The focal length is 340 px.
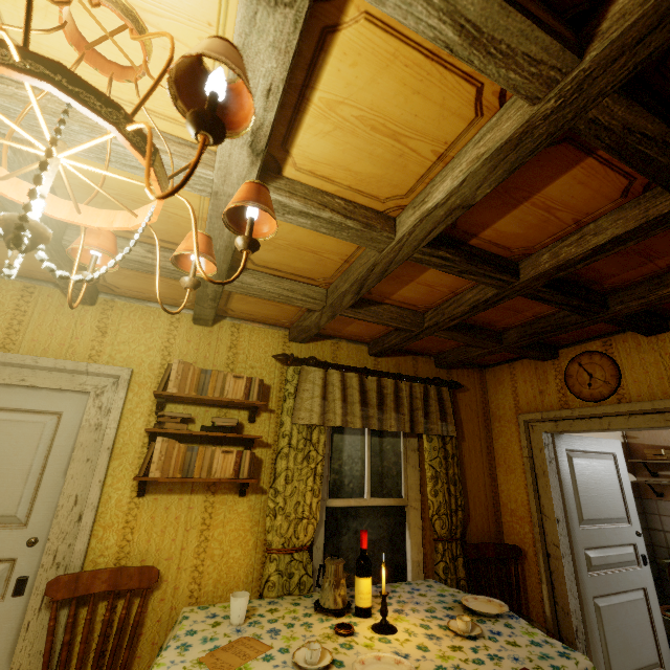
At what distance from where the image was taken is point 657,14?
0.77m

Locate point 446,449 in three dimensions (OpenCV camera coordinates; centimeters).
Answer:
(109, 113, 329)

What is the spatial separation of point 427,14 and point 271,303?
2.04 metres

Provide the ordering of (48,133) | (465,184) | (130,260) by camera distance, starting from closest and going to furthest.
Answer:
(48,133) → (465,184) → (130,260)

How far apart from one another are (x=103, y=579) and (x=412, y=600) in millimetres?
2021

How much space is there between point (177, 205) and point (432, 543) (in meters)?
3.40

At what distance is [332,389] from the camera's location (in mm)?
2906

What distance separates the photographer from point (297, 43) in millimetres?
863

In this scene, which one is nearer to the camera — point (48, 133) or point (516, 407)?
point (48, 133)

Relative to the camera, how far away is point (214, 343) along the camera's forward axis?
2.82m

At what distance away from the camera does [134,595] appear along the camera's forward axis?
2148 millimetres

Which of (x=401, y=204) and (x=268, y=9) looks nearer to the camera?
(x=268, y=9)

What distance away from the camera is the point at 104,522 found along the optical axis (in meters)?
2.19

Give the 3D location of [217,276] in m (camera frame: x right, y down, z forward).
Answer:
(-0.71, -0.35, 2.03)

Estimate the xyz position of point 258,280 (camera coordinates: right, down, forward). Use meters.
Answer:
(-0.50, -0.36, 2.18)

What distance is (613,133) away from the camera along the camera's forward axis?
1.06 meters

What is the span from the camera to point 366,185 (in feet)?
4.79

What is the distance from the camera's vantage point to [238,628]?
189 centimetres

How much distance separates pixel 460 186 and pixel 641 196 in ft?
2.81

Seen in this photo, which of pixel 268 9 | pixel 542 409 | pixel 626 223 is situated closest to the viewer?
pixel 268 9

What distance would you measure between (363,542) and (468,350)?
2008 millimetres

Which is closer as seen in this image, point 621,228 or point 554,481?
point 621,228

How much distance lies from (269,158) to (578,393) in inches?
128
